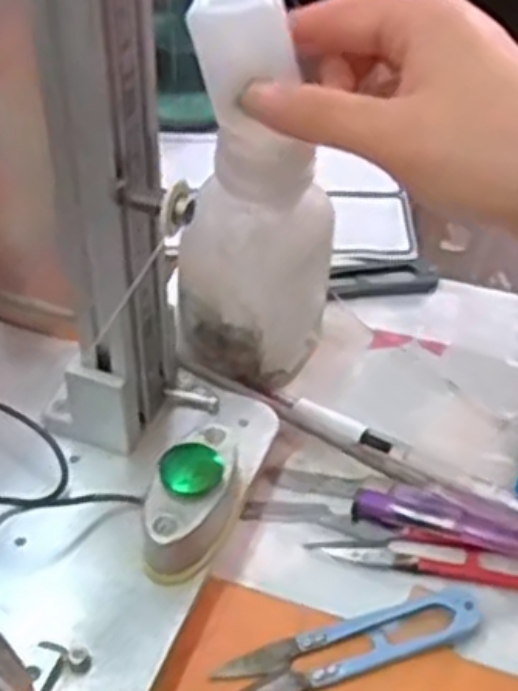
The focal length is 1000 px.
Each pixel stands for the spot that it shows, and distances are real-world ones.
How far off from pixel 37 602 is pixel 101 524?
40mm

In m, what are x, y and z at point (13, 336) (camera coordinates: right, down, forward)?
(-0.114, -0.004, 0.464)

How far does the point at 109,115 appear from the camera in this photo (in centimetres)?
31.0

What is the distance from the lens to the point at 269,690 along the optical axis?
1.170 ft

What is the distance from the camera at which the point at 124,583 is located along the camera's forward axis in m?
0.371

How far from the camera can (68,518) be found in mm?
393

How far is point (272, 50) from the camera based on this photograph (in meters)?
0.356

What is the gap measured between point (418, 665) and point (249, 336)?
0.511 feet

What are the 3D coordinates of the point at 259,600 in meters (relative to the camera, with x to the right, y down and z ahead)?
(0.000, 0.099, 0.388)

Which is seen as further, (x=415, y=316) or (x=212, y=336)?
(x=415, y=316)

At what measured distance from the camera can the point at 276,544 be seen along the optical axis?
40.8cm

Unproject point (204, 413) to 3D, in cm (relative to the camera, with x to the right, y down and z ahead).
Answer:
(-2.3, 2.9, 42.8)

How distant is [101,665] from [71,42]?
0.674ft

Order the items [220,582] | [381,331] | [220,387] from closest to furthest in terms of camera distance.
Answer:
1. [220,582]
2. [220,387]
3. [381,331]

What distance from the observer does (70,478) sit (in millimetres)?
404

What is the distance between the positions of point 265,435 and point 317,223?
9.5 centimetres

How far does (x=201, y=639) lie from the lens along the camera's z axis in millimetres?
372

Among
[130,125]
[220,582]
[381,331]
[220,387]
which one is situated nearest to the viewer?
[130,125]

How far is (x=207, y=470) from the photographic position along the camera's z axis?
1.192ft

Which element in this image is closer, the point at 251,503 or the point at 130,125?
the point at 130,125

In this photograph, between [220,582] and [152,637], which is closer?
[152,637]

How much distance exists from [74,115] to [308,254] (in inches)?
6.21

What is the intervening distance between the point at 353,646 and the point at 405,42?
0.716 ft
